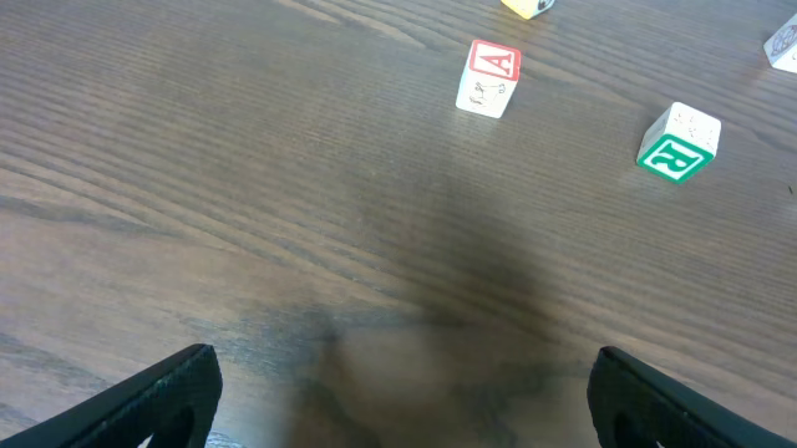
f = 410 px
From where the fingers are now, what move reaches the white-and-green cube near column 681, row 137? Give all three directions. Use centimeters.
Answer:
15.9 cm to the right, 1.7 cm up, 15.5 cm forward.
